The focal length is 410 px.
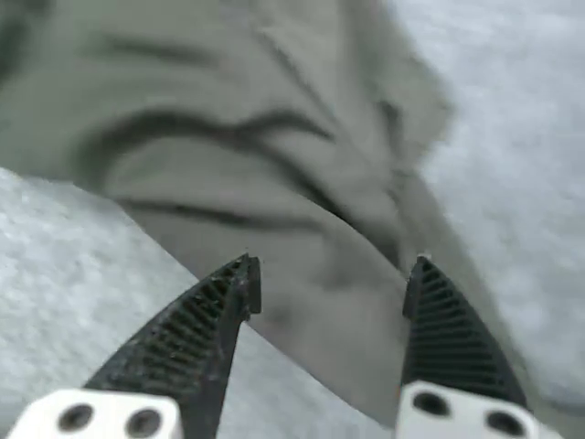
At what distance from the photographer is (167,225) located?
0.600 ft

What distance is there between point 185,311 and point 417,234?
0.114m

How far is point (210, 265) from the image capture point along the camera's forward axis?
182 millimetres

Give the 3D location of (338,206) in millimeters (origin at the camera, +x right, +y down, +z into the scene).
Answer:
(21, -3, 172)

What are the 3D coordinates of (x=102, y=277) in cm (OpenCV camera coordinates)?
(-8.8, 3.1, 20.0)

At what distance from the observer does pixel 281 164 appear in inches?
6.66

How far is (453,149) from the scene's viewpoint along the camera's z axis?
181 mm

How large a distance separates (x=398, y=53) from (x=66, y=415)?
0.564 feet

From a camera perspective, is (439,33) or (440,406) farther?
(439,33)

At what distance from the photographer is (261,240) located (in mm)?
175

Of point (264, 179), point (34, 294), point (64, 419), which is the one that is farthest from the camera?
point (34, 294)

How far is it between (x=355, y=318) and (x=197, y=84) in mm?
116

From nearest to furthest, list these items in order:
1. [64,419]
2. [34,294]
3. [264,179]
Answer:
1. [64,419]
2. [264,179]
3. [34,294]

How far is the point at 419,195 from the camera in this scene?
0.180 m

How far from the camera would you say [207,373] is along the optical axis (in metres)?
0.088

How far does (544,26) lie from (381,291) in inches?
5.03

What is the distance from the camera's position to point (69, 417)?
0.075 m

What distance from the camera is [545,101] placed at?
17.4 cm

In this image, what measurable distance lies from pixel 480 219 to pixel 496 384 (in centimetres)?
11.4

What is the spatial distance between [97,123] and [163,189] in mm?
36

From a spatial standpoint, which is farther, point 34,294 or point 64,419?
point 34,294

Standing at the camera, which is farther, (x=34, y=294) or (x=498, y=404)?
(x=34, y=294)

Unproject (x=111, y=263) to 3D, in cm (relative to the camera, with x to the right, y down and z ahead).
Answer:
(-8.3, 2.4, 19.8)
